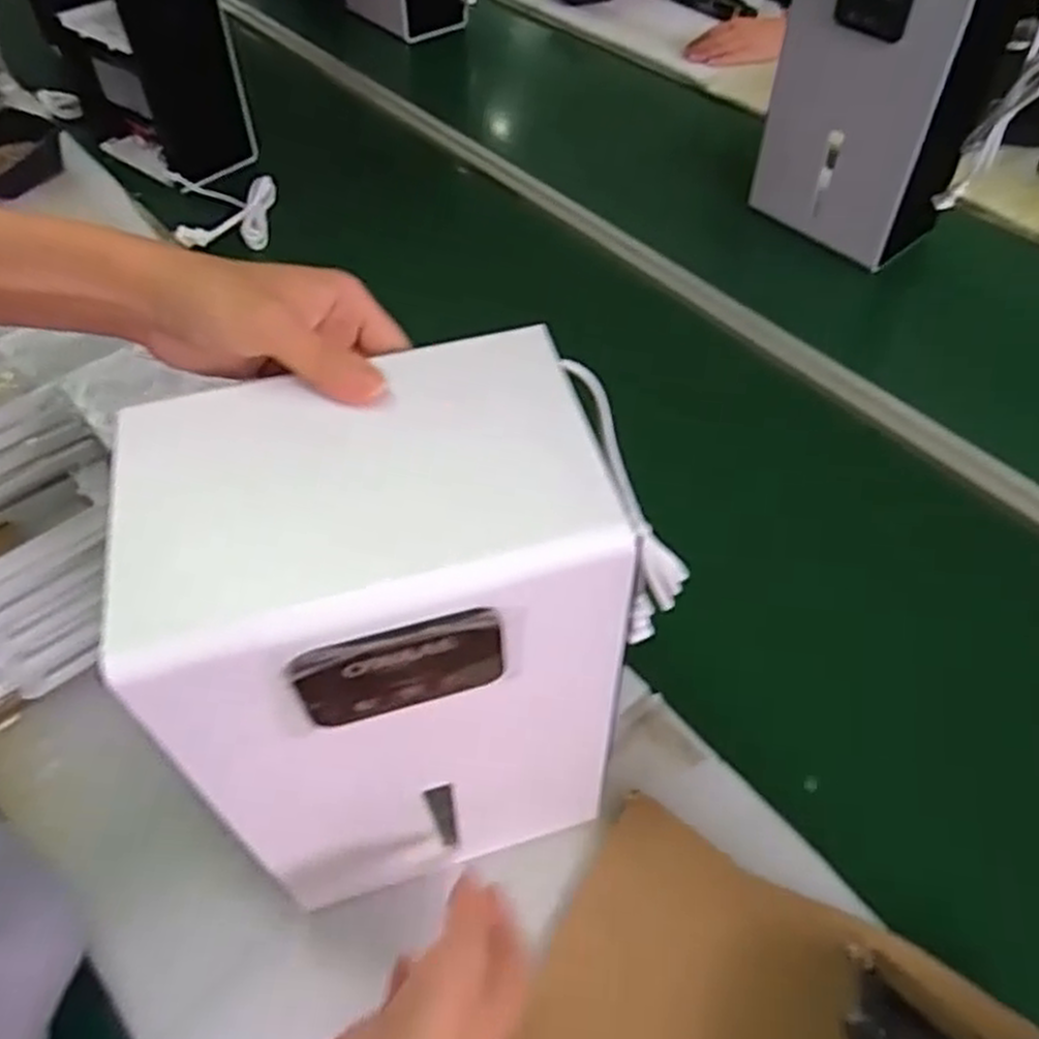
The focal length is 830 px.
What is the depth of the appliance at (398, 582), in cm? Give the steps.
Opposite edges: (383, 360), (379, 889)
Real span ~ 28.7 cm
Apparent span = sqrt((383 - 379)**2 + (889 - 360)**2) = 529 px
Distance = focal length * real span / apparent span = 830 * 28.7 / 529 = 45.0 cm
